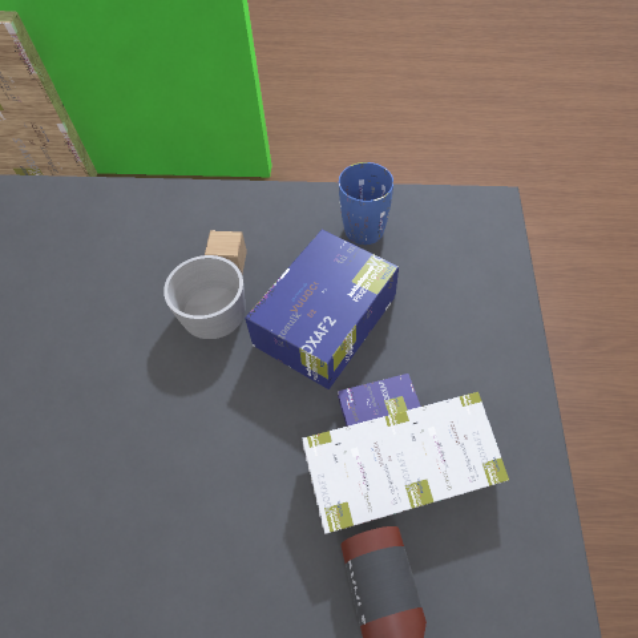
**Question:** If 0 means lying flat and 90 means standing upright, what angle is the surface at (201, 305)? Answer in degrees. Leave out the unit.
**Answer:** 0

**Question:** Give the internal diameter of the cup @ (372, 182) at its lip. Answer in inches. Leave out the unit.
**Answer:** 2.2

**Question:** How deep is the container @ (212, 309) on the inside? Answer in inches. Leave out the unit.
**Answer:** 1.7

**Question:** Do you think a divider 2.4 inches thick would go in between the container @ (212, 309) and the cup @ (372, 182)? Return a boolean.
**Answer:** True

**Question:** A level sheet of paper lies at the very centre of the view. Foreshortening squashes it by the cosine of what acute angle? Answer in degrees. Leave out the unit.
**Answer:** 33

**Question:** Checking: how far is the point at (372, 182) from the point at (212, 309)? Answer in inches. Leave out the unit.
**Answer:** 8.8

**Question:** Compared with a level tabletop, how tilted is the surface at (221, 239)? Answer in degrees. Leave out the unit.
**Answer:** 0

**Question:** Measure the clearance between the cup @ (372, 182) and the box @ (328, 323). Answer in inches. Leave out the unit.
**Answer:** 1.4

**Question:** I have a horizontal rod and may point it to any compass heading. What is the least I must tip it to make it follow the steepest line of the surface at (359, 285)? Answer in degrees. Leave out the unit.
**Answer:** 0

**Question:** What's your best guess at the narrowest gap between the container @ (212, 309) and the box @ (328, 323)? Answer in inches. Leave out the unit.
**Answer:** 0.8

